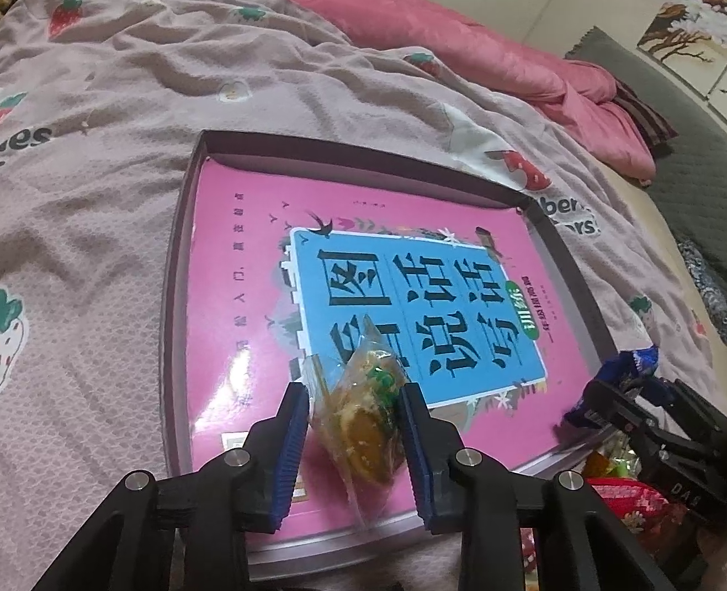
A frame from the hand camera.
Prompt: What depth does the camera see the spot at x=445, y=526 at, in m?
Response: 0.063

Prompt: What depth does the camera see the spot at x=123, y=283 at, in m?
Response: 0.137

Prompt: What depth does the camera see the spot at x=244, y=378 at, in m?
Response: 0.139

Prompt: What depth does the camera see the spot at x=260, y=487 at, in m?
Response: 0.069

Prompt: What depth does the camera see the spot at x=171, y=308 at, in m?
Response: 0.121

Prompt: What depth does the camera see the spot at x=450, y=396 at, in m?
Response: 0.174

